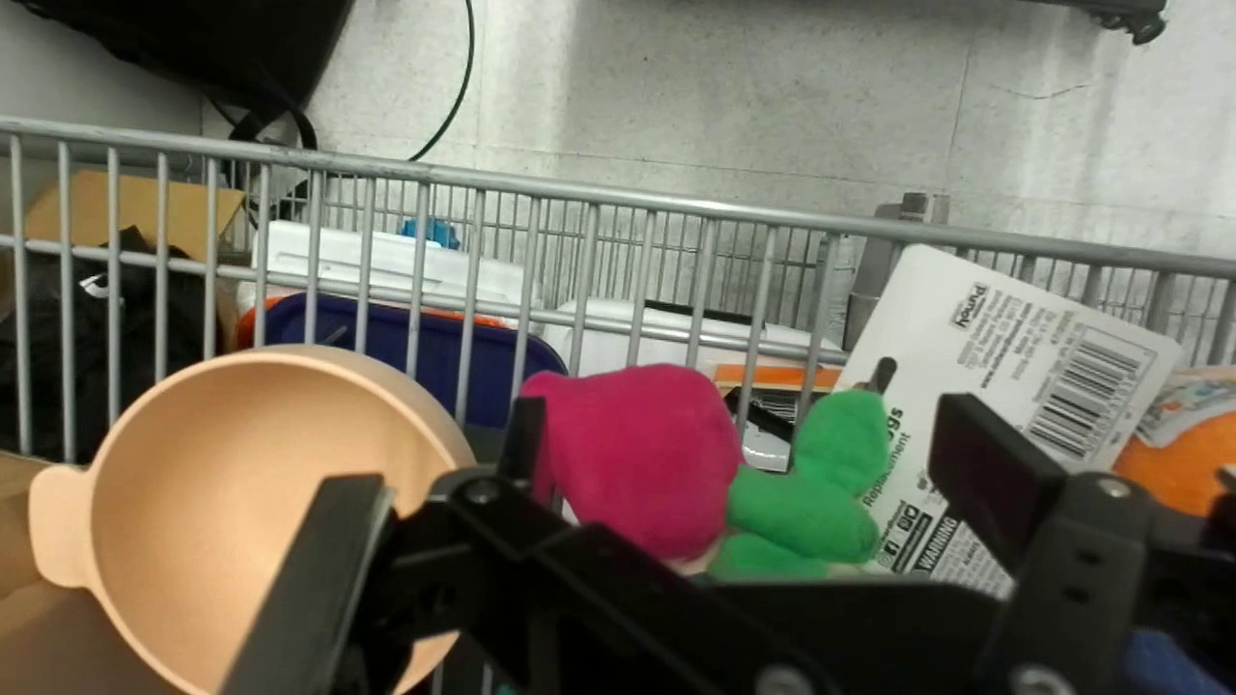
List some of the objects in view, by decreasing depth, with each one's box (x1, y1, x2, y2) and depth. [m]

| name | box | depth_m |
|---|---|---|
| white plastic container | [267, 221, 541, 327] | 0.688 |
| cardboard box | [0, 170, 245, 352] | 0.684 |
| peach plastic bowl | [30, 346, 475, 695] | 0.243 |
| white cardboard product tag | [838, 245, 1180, 596] | 0.198 |

